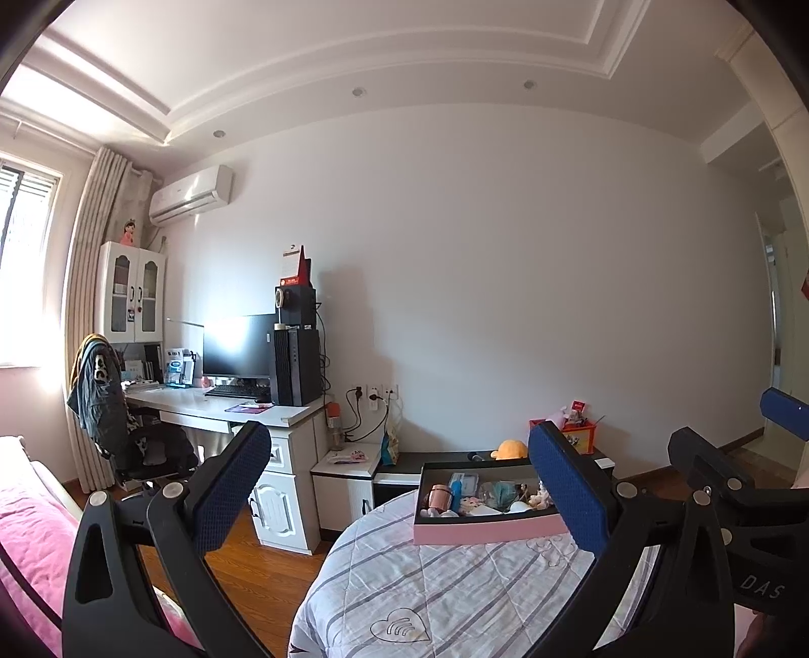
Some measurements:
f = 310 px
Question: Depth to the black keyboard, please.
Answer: 1.640 m

